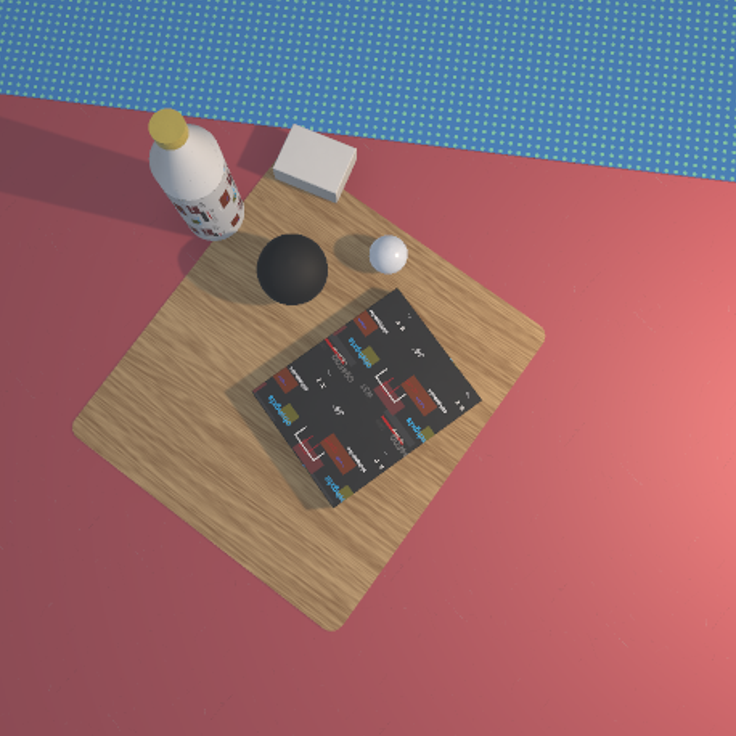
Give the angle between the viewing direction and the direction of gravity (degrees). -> 8
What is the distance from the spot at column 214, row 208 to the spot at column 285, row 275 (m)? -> 0.093
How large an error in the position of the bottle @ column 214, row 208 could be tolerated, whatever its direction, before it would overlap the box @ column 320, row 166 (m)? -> 0.043
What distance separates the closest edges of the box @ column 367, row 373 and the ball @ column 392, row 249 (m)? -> 0.016
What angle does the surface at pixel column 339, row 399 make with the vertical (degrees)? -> 90
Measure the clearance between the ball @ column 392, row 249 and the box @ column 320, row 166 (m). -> 0.063
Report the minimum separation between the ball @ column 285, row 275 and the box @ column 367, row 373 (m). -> 0.040
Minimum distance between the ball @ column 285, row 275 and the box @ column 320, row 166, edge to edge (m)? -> 0.058
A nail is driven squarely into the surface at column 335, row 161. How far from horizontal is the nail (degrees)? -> 90
